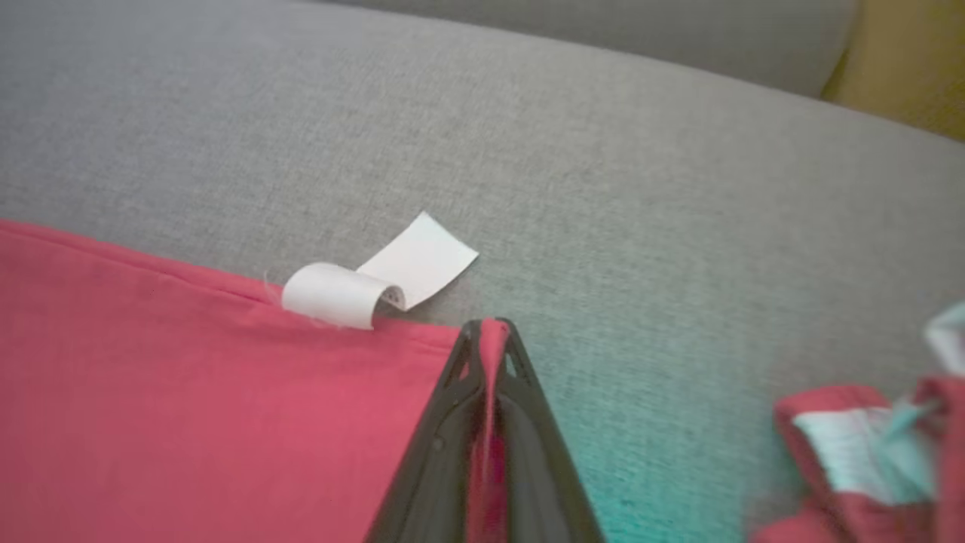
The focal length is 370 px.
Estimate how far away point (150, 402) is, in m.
0.099
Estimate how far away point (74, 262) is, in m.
0.115
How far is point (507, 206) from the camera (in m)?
0.134
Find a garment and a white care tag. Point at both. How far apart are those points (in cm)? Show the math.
Garment: pixel (209, 417), depth ≈ 9.9 cm
White care tag: pixel (329, 292), depth ≈ 10.0 cm
Gap across the image ≈ 4.7 cm
Depth gap = 10.0 - 9.9 = 0.1 cm
Total distance = √(gap across the image² + depth gap²) = √(4.7² + 0.1²) = 4.7 cm
